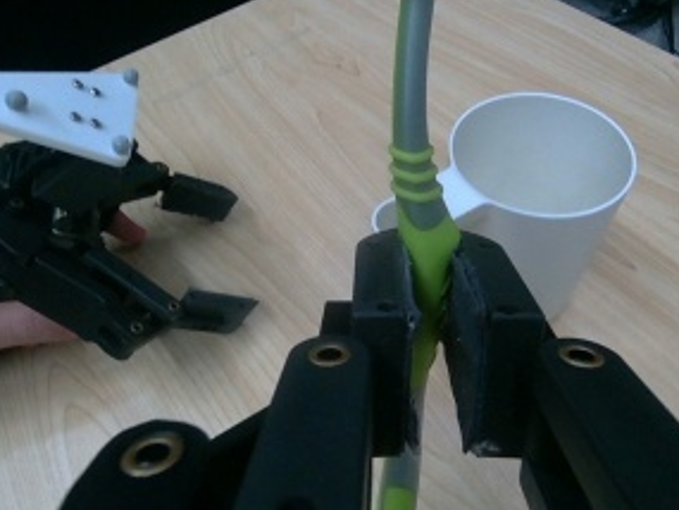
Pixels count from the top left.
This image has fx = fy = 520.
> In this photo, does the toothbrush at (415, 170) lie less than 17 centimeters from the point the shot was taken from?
Yes
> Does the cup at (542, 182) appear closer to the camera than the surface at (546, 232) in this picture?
No
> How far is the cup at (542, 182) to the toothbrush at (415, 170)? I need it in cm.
19
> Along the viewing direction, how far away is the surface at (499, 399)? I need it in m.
0.08
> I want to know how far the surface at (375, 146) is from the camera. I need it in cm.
36
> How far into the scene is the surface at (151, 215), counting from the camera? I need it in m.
0.35
